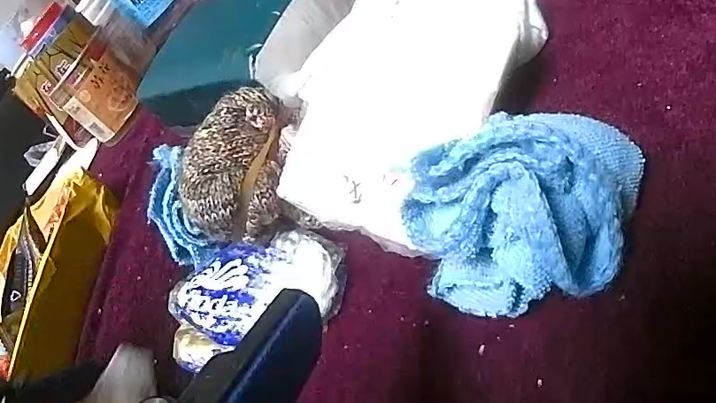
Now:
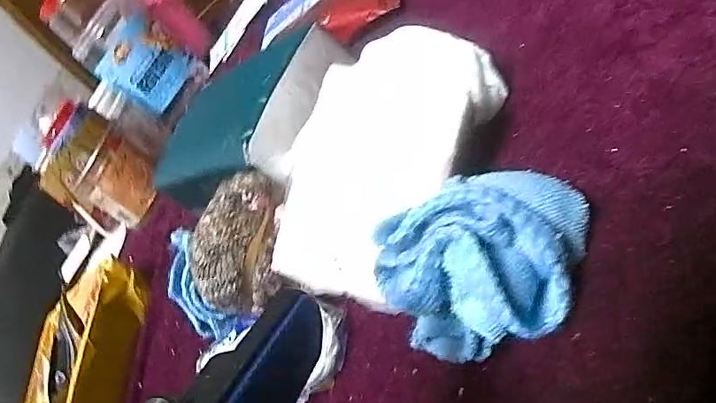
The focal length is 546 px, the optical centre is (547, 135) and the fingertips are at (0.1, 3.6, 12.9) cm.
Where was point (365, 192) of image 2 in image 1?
[394, 119]
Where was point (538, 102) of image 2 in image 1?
[582, 51]
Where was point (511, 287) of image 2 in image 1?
[567, 238]
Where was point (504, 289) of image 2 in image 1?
[561, 239]
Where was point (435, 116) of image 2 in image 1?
[481, 47]
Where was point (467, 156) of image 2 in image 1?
[506, 95]
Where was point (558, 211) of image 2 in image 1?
[618, 162]
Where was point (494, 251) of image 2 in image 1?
[552, 196]
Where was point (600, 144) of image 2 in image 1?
[653, 101]
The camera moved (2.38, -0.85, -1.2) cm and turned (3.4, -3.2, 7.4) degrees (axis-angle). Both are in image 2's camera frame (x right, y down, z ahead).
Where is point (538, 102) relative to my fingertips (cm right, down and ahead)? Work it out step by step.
In image 1: (582, 51)
Lens distortion: small
Corrected for the turn = (582, 51) rotated by (-3.4, 3.2, -7.4) degrees = (603, 78)
Shift in x = 603 - 538 = 65 px
Pixels from centre = 603 - 547 = 56 px
Depth = (focal length * move right - pixels from centre * move ahead) / shift = (546 * 2.38 - 56 * (-1.2)) / 65 = (1299.48 - (-67.2)) / 65 = 1366.68 / 65 = 21.0 cm
Right of the camera = (x - centre x) * depth / focal length = (538 - 547) * 21.0 / 546 = -0.3 cm
Down from the camera = (y - centre y) * depth / focal length = (102 - 135) * 21.0 / 546 = -1.3 cm
From the fingertips = (right, down, depth) - fingertips = (-0.3, -1.3, 21.0) - (0.1, 3.6, 12.9) = (-0.4, -4.9, 8.1) cm
Between the fingers? no
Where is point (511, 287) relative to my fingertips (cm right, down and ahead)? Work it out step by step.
In image 1: (567, 238)
Lens distortion: small
Corrected for the turn = (567, 238) rotated by (-3.4, 3.2, -7.4) degrees = (613, 267)
Shift in x = 613 - 511 = 102 px
Pixels from centre = 613 - 547 = 66 px
Depth = (focal length * move right - pixels from centre * move ahead) / shift = (546 * 2.38 - 66 * (-1.2)) / 102 = (1299.48 - (-79.2)) / 102 = 1378.68 / 102 = 13.5 cm
Right of the camera = (x - centre x) * depth / focal length = (511 - 547) * 13.5 / 546 = -0.9 cm
Down from the camera = (y - centre y) * depth / focal length = (287 - 135) * 13.5 / 546 = 3.8 cm
From the fingertips = (right, down, depth) - fingertips = (-0.9, 3.8, 13.5) - (0.1, 3.6, 12.9) = (-1.0, 0.2, 0.6) cm
Between the fingers? maybe
